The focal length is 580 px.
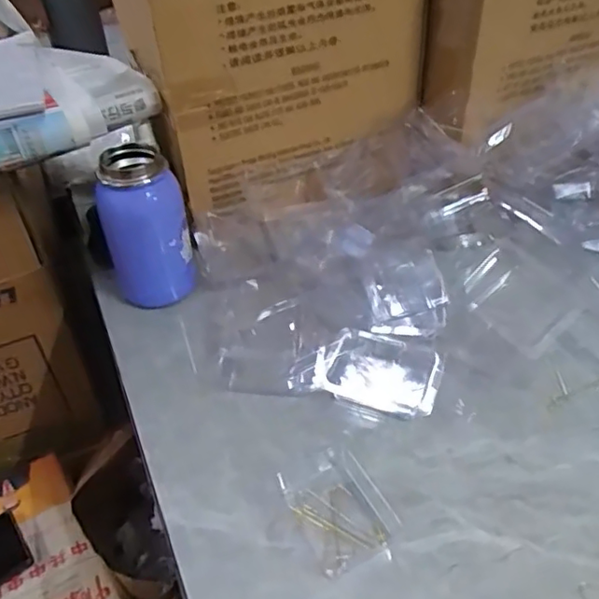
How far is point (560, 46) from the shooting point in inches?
24.59

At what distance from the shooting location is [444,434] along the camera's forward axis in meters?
0.444

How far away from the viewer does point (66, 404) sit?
2.544 feet

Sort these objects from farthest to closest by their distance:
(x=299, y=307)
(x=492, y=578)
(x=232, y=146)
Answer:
(x=232, y=146)
(x=299, y=307)
(x=492, y=578)

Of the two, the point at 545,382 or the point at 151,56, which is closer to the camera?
the point at 545,382

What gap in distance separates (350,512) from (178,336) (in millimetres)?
228

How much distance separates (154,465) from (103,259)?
0.268 m

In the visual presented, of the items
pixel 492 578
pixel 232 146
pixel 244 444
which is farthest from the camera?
pixel 232 146

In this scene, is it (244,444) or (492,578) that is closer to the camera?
(492,578)

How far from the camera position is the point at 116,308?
57.4cm

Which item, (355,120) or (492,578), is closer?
(492,578)

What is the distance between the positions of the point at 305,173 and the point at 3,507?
1.771 ft

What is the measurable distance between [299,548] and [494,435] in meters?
0.169

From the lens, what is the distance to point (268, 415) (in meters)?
0.463

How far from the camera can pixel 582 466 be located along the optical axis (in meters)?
0.420

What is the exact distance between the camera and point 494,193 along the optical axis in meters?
0.609

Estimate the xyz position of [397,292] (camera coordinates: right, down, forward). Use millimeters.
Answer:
(86, -6, 515)

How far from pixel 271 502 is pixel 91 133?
35.9 cm

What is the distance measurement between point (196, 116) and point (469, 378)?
342 millimetres

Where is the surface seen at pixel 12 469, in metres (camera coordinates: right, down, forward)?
(-0.390, 0.231, 0.791)

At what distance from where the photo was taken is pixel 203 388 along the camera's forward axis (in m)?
0.490

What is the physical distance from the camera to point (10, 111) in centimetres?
48.5

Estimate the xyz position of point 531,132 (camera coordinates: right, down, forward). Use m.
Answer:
(0.236, -0.170, 0.594)
